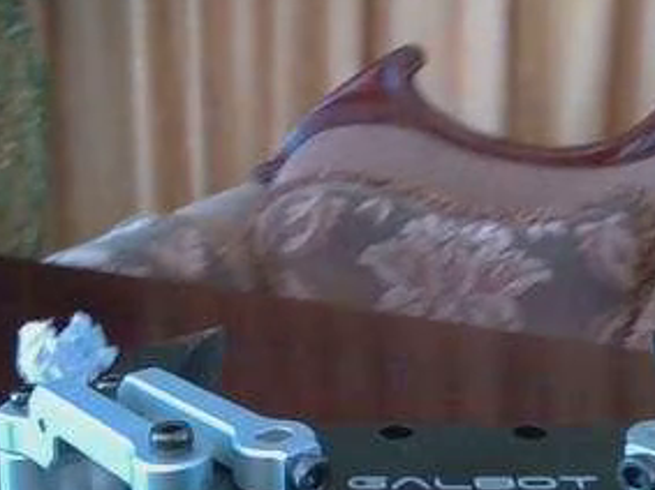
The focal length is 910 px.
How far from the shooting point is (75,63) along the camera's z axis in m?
2.817

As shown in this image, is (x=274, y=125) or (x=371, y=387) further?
(x=274, y=125)

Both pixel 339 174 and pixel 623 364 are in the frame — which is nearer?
pixel 623 364

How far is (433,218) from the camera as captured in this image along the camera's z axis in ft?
5.201

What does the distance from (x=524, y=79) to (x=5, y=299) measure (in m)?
1.803

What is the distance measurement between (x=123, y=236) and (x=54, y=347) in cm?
111.6

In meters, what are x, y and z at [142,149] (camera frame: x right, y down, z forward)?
(-0.548, -0.291, 2.733)

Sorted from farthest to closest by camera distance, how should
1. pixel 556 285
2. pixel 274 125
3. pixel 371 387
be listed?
pixel 274 125
pixel 556 285
pixel 371 387

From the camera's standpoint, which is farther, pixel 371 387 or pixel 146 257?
pixel 146 257

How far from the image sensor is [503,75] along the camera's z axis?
7.233 feet

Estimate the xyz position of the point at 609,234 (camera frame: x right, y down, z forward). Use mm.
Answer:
(467, -18, 1477)

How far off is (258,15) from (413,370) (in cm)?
214.5

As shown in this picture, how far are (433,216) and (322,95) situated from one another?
960mm

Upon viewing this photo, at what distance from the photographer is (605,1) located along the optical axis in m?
2.073

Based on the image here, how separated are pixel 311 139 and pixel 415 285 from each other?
0.473 m

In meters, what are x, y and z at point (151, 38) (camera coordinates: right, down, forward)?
(-0.513, -0.609, 2.644)

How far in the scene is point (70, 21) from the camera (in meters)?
2.780

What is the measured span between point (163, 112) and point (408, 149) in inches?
44.70

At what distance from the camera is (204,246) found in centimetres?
161.6

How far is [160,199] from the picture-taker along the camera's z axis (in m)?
2.744

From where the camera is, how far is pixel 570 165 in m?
1.665

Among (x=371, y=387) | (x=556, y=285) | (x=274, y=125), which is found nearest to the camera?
(x=371, y=387)

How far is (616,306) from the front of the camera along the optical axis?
57.35 inches
